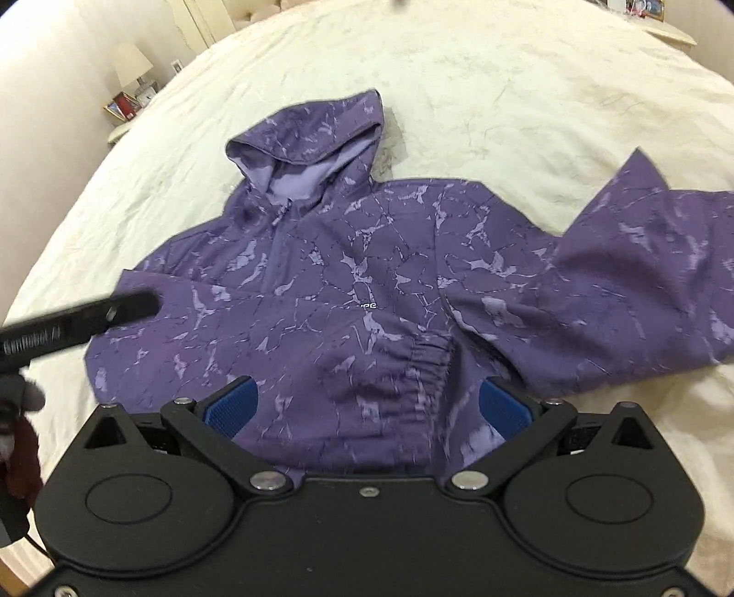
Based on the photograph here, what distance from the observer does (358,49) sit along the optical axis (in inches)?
23.72

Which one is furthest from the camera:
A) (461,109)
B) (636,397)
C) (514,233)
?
(461,109)

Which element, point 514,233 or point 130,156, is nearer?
point 514,233

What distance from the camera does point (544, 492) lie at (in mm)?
51

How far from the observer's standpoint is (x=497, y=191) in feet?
0.98

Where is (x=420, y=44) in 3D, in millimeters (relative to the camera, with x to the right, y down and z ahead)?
(95, -530, 538)

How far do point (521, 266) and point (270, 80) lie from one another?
72.3cm

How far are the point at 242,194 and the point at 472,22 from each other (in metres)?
0.65

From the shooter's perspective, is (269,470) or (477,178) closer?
(269,470)

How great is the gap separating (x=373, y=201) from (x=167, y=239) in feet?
1.00

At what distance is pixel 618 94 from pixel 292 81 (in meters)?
0.62

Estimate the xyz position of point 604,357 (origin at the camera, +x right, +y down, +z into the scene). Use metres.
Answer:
(0.135, 0.031, 0.163)

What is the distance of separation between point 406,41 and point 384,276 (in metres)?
0.61

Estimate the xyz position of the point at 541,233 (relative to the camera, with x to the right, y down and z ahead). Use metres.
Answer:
(0.143, -0.061, 0.261)

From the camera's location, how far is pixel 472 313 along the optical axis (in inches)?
8.98

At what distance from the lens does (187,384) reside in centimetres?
27.3

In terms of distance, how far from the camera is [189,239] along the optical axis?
0.39 m

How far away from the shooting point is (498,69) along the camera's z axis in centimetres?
42.0

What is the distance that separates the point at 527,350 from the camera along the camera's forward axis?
0.651ft

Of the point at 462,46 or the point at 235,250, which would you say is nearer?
the point at 235,250

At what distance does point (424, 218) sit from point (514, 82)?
315mm

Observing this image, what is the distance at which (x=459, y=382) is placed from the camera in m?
0.21

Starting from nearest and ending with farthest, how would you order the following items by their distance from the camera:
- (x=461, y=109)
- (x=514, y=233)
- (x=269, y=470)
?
1. (x=269, y=470)
2. (x=514, y=233)
3. (x=461, y=109)
